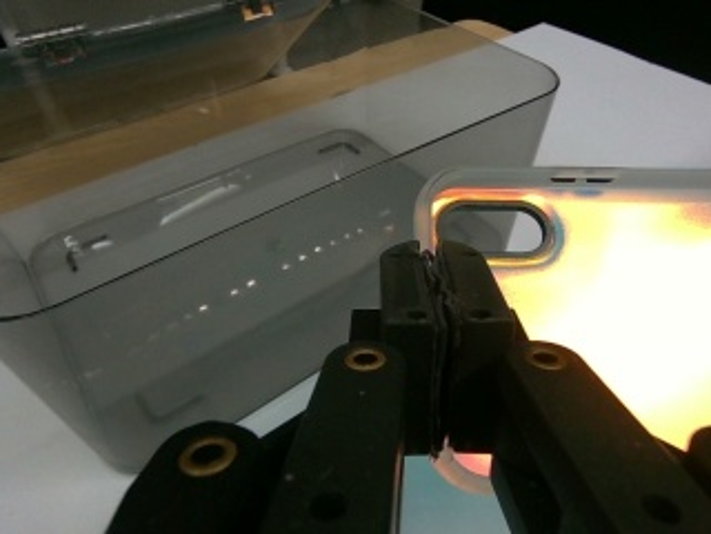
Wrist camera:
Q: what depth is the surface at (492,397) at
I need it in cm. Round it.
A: Approximately 8 cm.
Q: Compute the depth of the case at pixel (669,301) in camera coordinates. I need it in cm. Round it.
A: Approximately 10 cm.
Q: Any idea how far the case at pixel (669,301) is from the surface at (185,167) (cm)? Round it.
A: Approximately 28 cm.
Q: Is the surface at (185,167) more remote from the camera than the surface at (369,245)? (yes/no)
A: Yes.
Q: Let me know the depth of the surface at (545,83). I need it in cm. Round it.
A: Approximately 21 cm.
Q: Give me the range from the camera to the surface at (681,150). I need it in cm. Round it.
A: Approximately 34 cm.
